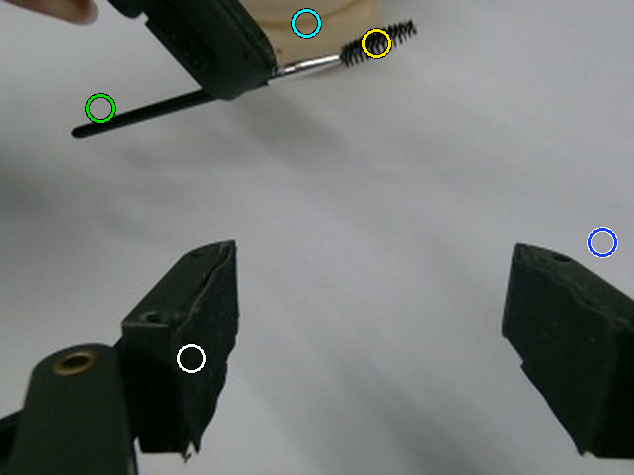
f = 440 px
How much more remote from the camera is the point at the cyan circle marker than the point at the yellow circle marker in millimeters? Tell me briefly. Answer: My estimate is 109 mm.
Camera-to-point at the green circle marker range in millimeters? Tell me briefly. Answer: Around 298 mm.
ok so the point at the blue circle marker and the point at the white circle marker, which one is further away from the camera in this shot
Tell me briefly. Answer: The point at the blue circle marker.
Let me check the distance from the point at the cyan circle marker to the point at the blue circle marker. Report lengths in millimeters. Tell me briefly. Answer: Roughly 196 mm.
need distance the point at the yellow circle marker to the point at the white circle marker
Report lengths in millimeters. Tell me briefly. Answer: I'd say 122 mm.
